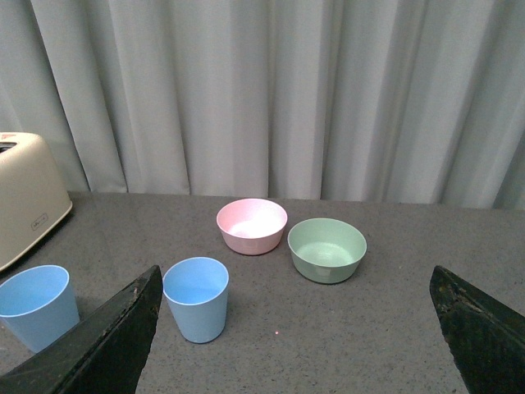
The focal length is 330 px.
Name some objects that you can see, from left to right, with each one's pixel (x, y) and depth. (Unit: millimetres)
- beige toaster: [34, 198], 542 mm
- blue cup: [38, 305], 395 mm
- blue cup: [195, 289], 423 mm
- pink bowl: [250, 226], 600 mm
- green bowl: [324, 250], 541 mm

